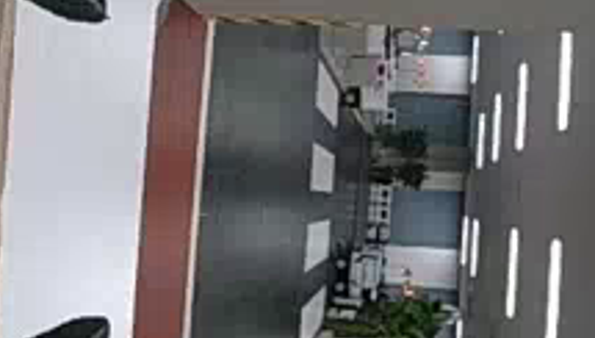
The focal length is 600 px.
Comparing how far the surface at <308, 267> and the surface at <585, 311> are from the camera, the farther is the surface at <308, 267>.
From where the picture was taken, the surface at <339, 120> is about 8.69 meters away.
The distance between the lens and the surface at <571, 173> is 5.76 meters.
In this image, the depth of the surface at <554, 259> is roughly 6.01 meters.
